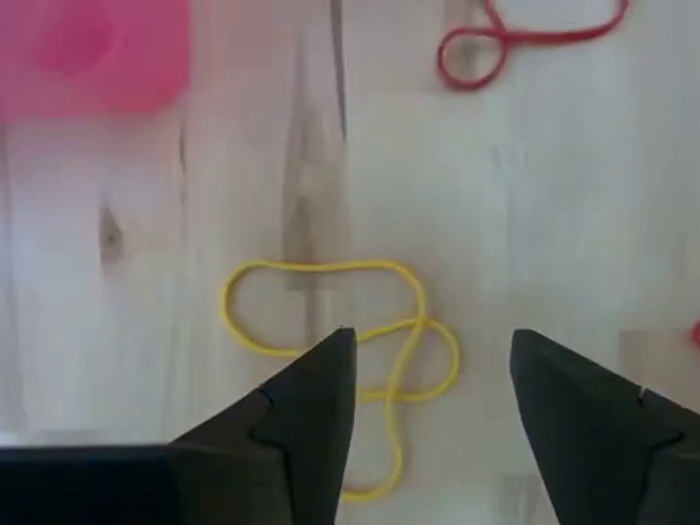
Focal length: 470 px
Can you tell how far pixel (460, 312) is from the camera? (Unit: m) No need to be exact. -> 0.16
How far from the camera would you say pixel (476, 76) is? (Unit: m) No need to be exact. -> 0.16
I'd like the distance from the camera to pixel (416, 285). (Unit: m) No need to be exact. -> 0.16
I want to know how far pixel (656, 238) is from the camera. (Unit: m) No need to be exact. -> 0.15
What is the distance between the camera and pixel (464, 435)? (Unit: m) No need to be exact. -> 0.16
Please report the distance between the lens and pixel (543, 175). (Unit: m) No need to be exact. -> 0.15
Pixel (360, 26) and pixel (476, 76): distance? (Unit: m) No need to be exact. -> 0.04
